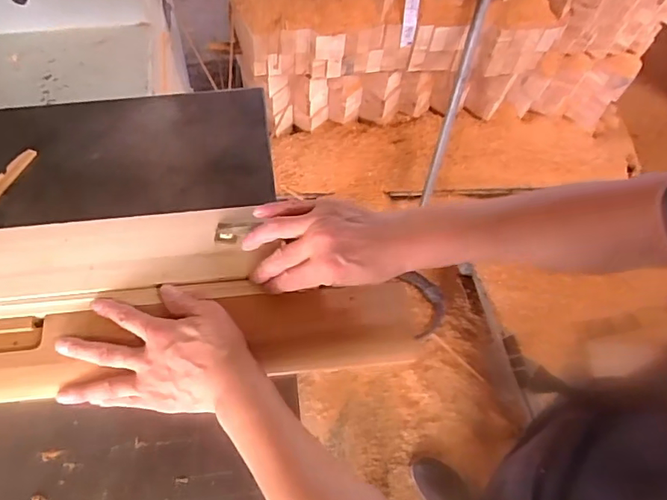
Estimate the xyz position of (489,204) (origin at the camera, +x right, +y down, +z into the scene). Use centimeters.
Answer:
(14.3, -4.1, 47.8)

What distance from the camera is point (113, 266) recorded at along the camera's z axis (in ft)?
1.64

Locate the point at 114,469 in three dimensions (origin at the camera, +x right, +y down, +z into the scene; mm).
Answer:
(-201, 201, 457)

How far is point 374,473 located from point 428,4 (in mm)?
1127

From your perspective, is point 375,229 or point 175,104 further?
point 175,104

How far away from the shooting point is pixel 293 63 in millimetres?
1206

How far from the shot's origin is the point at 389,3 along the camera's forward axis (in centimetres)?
109.3

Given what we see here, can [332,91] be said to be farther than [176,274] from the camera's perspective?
Yes

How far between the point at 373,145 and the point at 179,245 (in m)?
0.97

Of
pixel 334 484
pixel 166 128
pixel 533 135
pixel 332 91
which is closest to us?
pixel 334 484

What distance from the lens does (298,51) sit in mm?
1173

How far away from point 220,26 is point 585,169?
1.36 metres

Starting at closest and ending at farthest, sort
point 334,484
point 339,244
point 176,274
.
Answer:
point 334,484
point 339,244
point 176,274

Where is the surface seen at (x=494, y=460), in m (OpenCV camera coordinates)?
(0.410, 0.537, 1.329)

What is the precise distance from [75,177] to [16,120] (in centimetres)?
11.8

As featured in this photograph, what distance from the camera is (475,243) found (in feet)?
1.56

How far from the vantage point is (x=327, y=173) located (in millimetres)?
1434

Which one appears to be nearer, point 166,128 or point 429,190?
point 166,128

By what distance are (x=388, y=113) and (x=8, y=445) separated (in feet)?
3.86

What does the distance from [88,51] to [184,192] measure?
0.63m

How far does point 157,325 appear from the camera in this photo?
17.91 inches

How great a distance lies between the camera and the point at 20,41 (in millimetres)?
986

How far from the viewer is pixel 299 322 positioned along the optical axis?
1.648ft
